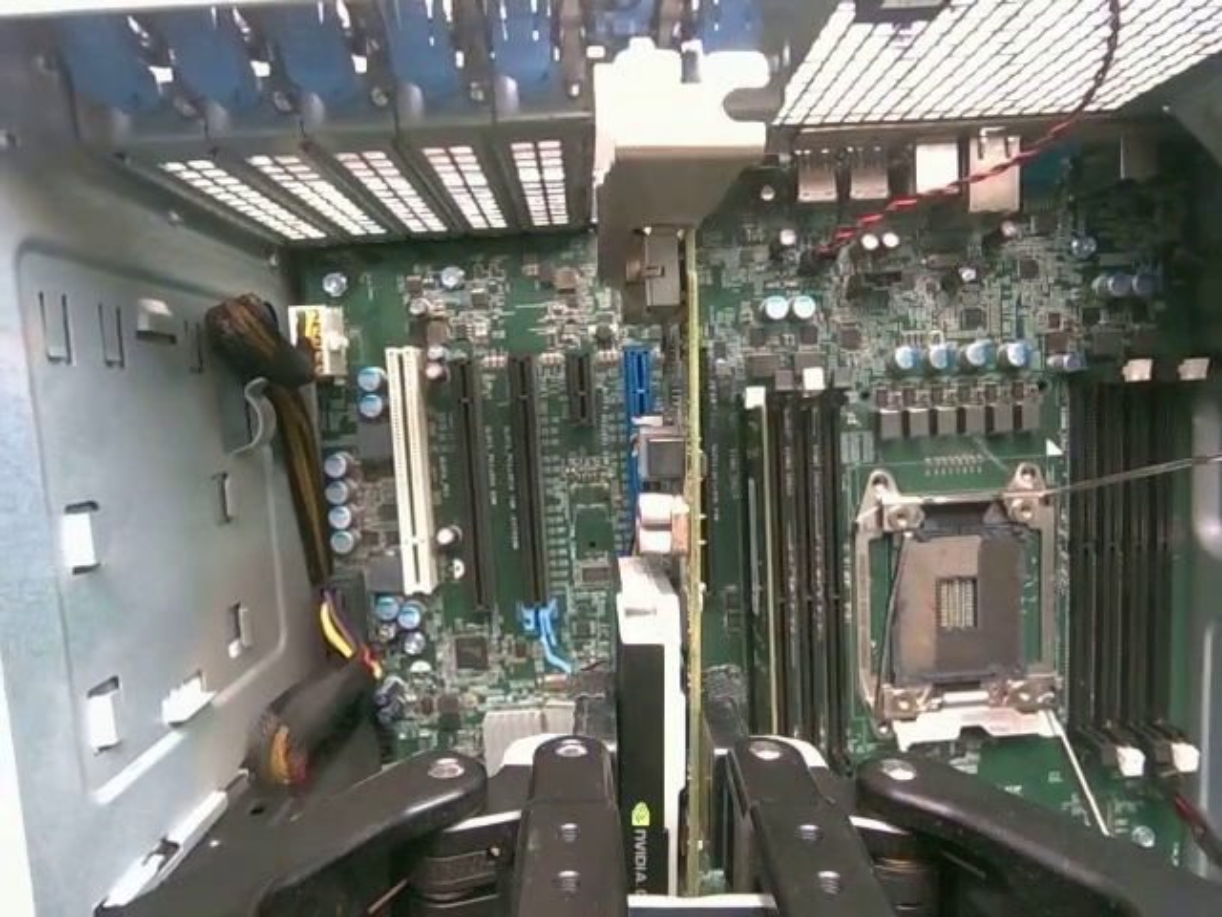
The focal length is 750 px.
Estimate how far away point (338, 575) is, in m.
0.266
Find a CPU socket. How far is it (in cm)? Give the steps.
Pixel: (961, 644)
Endpoints: (953, 496), (956, 737)
Apparent size = sqrt((956 - 953)^2 + (737 - 496)^2) = 241 px
Physical size: about 8.9 cm
Distance = focal length * physical size / apparent size = 750 * 8.9 / 241 = 27.7 cm
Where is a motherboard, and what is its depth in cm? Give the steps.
Pixel: (909, 386)
Endpoints: (326, 472), (1185, 506)
Apparent size = sqrt((1185 - 326)^2 + (506 - 472)^2) = 860 px
Physical size: about 31.8 cm
Distance = focal length * physical size / apparent size = 750 * 31.8 / 860 = 27.7 cm
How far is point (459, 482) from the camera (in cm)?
27.3
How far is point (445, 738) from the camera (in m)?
0.282
